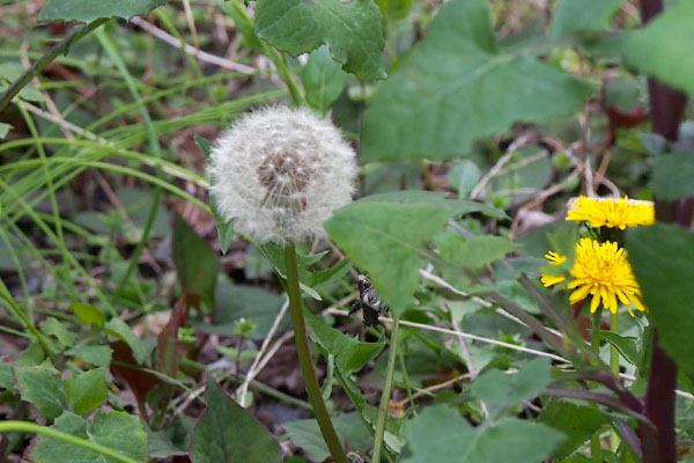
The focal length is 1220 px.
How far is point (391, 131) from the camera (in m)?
0.321
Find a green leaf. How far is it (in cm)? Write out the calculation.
Location: (388, 242)
Edge pixels: (355, 203), (418, 284)
Size in pixels = √((418 − 355)² + (284 − 203)²) = 103 px
True size ≈ 3.0 cm
Depth = focal length × true size / size in pixels = 1220 × 3.0 / 103 = 35.5 cm
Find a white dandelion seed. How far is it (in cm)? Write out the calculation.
Location: (281, 174)
Edge pixels: (211, 185), (355, 162)
Size in pixels = √((355 − 211)² + (185 − 162)²) = 146 px
True size ≈ 5.0 cm
Depth = focal length × true size / size in pixels = 1220 × 5.0 / 146 = 41.8 cm
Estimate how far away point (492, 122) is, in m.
0.319
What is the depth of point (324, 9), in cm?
44.1
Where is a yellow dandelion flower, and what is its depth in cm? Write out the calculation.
Location: (612, 212)
Edge pixels: (569, 210), (655, 214)
Size in pixels = √((655 − 569)² + (214 − 210)²) = 86 px
True size ≈ 3.1 cm
Depth = focal length × true size / size in pixels = 1220 × 3.1 / 86 = 44.0 cm
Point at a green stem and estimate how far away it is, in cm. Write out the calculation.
Location: (614, 370)
Edge pixels: (614, 452), (615, 311)
Size in pixels = √((615 − 614)² + (452 − 311)²) = 141 px
True size ≈ 5.4 cm
Depth = focal length × true size / size in pixels = 1220 × 5.4 / 141 = 46.7 cm
